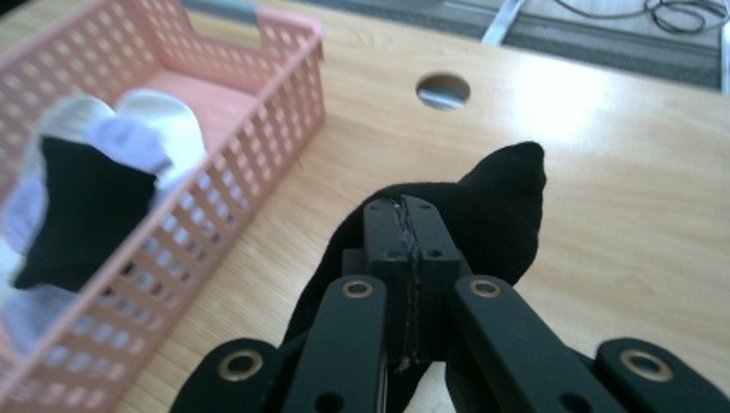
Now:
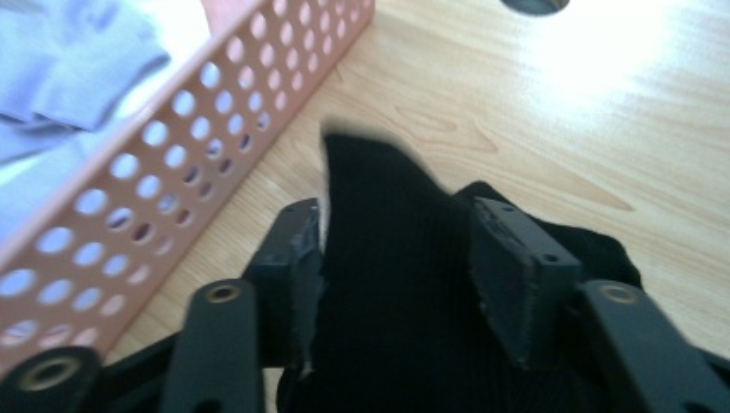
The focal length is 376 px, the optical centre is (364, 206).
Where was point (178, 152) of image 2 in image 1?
[183, 233]
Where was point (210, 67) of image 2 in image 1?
[204, 177]
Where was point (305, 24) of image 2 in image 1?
[269, 136]
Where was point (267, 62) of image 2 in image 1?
[243, 165]
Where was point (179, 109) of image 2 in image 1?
[184, 205]
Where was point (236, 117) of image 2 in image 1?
[222, 204]
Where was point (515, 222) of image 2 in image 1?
on the gripper
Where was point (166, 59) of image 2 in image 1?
[170, 161]
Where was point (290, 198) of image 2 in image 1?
[265, 260]
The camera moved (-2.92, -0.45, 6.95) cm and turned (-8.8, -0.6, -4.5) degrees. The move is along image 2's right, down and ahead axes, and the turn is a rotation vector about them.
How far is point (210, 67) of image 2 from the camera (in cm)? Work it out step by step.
Match in image 1: (204, 177)
Lens distortion: small
With the camera's turn undone = (204, 177) rotated by (8.8, 0.6, 4.5) degrees = (210, 105)
Disparity in y = 105 - 67 = 38 px
Pixels from centre = 105 - 206 = -101 px
Depth = (focal length × move down - pixels from centre × move ahead) / disparity = (376 × (-0.45) - (-101) × 6.95) / 38 = (-169.2 - (-701.95)) / 38 = 532.75 / 38 = 14.0 cm
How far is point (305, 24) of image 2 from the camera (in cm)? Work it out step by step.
Match in image 1: (269, 136)
Lens distortion: small
With the camera's turn undone = (269, 136) rotated by (8.8, 0.6, 4.5) degrees = (277, 67)
Disparity in y = 67 - 24 = 43 px
Pixels from centre = 67 - 206 = -139 px
Depth = (focal length × move down - pixels from centre × move ahead) / disparity = (376 × (-0.45) - (-139) × 6.95) / 43 = (-169.2 - (-966.05)) / 43 = 796.85 / 43 = 18.5 cm
